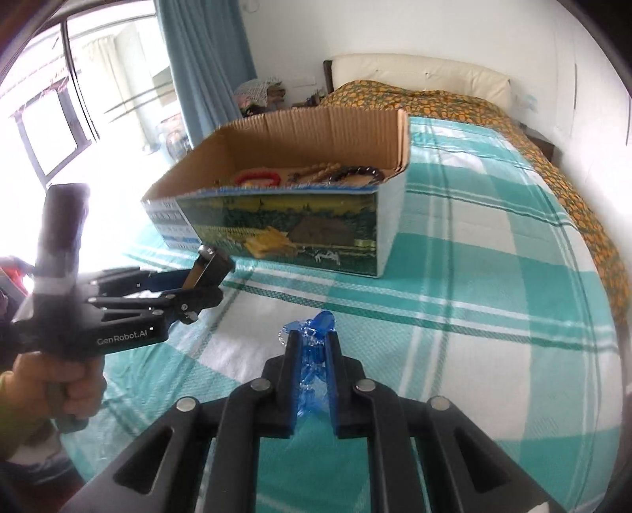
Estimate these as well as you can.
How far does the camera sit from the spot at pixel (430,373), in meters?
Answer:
Approximately 0.142 meters.
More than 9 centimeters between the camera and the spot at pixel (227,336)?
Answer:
Yes.
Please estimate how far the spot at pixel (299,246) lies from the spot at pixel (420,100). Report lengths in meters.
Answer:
The distance is about 1.991 meters.
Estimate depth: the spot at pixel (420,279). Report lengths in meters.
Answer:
The spot at pixel (420,279) sits about 0.194 meters away.
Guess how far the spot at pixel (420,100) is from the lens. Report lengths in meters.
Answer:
The spot at pixel (420,100) sits about 1.403 meters away.
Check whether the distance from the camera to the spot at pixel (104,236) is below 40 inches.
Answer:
Yes.
